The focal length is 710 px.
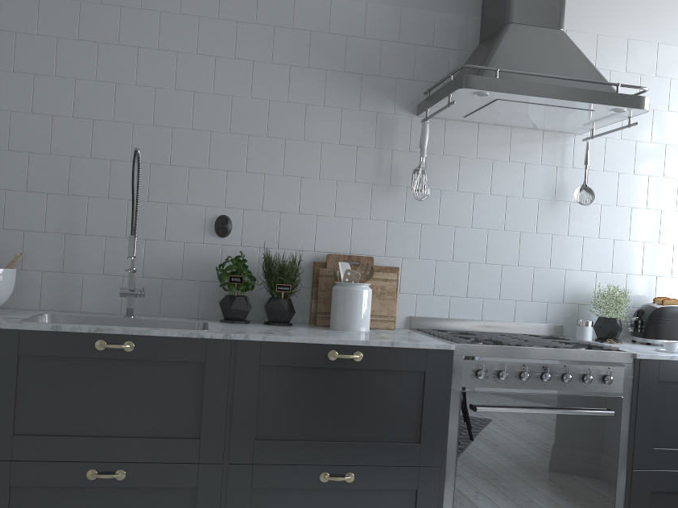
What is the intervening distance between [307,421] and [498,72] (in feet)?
5.25

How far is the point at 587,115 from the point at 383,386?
1499 mm

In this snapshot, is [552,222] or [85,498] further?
[552,222]

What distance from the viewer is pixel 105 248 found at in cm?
310

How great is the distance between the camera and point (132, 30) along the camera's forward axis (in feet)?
10.3

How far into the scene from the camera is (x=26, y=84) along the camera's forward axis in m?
3.05

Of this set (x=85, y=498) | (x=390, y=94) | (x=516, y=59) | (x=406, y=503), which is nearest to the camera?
(x=85, y=498)

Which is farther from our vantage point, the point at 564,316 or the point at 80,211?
the point at 564,316

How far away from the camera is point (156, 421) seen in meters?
2.55

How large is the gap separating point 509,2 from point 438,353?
1568mm

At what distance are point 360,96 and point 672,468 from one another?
2.10m

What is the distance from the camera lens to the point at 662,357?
115 inches

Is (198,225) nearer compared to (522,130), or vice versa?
(198,225)

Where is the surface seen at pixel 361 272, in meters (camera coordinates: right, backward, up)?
(0.10, -3.24, -0.08)

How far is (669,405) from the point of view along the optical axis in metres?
2.94

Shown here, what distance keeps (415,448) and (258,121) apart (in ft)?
5.19

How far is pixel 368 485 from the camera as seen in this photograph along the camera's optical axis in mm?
2682

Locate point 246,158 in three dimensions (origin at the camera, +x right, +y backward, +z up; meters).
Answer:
(-0.41, -3.22, 0.43)

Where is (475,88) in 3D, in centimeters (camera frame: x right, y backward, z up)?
(54, -283, 65)

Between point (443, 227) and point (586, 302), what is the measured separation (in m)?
0.83

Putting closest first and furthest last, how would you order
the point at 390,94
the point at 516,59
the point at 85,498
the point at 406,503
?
the point at 85,498, the point at 406,503, the point at 516,59, the point at 390,94

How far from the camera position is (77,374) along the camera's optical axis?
2496 millimetres

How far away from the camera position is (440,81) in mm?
3074
